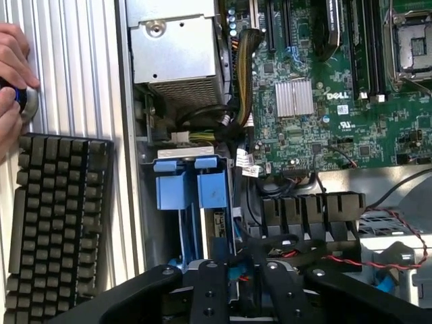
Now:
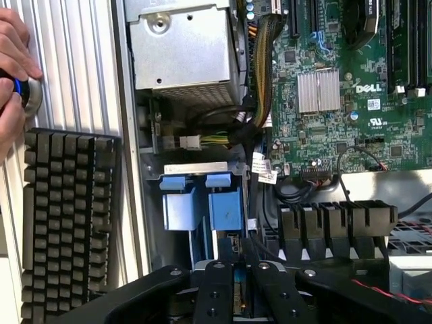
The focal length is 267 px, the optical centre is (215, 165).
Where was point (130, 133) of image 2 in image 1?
[129, 121]
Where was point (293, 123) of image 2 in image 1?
[273, 126]
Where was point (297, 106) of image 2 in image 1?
[276, 111]
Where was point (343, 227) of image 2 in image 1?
[319, 213]
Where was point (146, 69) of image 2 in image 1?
[143, 66]
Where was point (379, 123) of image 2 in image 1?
[348, 126]
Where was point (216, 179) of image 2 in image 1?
[204, 161]
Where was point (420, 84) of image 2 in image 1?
[380, 91]
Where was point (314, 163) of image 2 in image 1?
[292, 162]
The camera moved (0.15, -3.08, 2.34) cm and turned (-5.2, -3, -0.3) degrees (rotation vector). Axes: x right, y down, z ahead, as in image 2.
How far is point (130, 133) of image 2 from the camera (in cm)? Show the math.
In image 1: (129, 121)
Lens distortion: small
Corrected for the turn = (129, 121) rotated by (5.2, 3, 0.3) degrees = (143, 96)
Disparity in y = 96 - 133 = -37 px
Pixels from centre = 96 - 165 = -69 px
Depth = (focal length · move down - pixels from centre · move ahead) / disparity = (267 · (-3.08) - (-69) · 2.34) / (-37) = (-822.36 - (-161.46)) / (-37) = -660.9 / (-37) = 17.9 cm
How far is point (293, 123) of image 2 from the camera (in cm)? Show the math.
In image 1: (273, 126)
Lens distortion: small
Corrected for the turn = (273, 126) rotated by (5.2, 3, 0.3) degrees = (289, 101)
Disparity in y = 101 - 123 = -22 px
Pixels from centre = 101 - 165 = -64 px
Depth = (focal length · move down - pixels from centre · move ahead) / disparity = (267 · (-3.08) - (-64) · 2.34) / (-22) = (-822.36 - (-149.76)) / (-22) = -672.6 / (-22) = 30.6 cm
